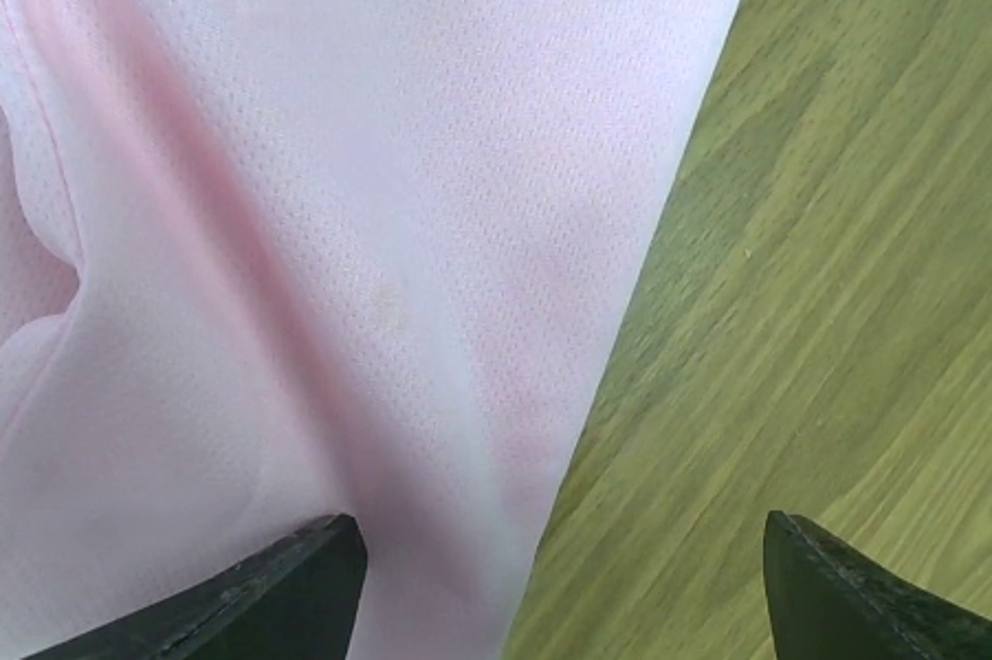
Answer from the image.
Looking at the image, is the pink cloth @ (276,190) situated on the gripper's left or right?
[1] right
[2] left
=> 2
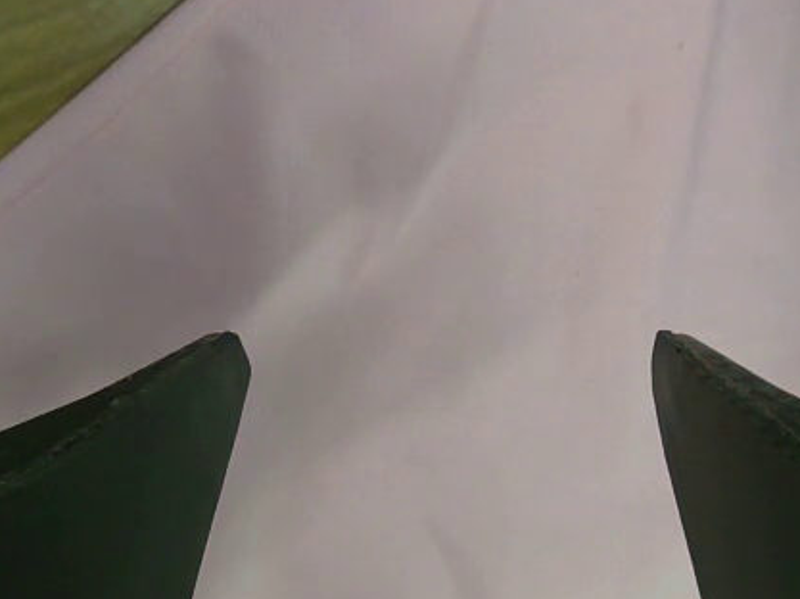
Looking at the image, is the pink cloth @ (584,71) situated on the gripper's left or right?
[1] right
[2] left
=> 1
